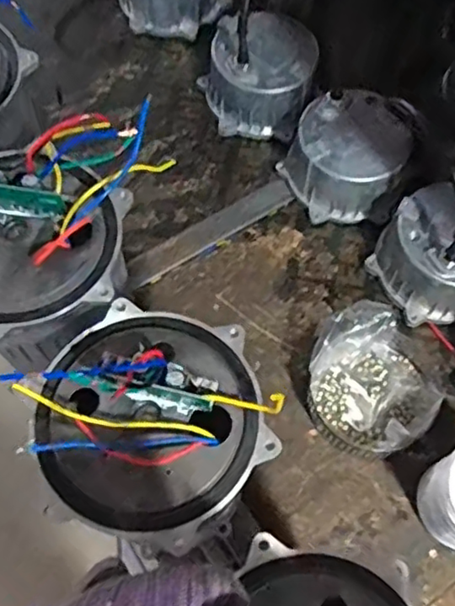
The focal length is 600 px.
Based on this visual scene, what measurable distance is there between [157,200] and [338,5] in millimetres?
357

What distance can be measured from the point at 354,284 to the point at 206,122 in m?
0.298

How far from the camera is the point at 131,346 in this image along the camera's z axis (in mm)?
412

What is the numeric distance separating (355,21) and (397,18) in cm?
5.8

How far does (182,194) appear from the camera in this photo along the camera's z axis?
0.773 meters

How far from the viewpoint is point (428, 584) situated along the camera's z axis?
569 millimetres

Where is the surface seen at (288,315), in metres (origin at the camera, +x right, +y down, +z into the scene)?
(0.071, 0.015, 0.697)

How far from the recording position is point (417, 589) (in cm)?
56.8

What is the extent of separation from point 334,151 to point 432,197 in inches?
4.84

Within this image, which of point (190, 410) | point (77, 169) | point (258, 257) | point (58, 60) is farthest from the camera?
point (58, 60)

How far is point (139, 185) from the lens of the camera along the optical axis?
0.772 m

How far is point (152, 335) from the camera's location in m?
0.417

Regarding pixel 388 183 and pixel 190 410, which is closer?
pixel 190 410

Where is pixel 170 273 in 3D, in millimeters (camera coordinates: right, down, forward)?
(-67, -34, 721)

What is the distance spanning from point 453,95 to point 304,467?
0.442 m

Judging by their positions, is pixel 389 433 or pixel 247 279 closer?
pixel 389 433

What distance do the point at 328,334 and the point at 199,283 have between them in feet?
0.587

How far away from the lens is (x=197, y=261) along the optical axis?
2.397 ft

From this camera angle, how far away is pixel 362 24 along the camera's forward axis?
0.829 metres

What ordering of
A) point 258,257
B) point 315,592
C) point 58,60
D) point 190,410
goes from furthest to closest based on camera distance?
point 58,60
point 258,257
point 190,410
point 315,592

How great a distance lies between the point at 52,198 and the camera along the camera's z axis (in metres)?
0.436

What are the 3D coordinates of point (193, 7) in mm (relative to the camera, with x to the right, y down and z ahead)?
(-46, -403, 851)

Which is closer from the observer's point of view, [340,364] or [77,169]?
[77,169]
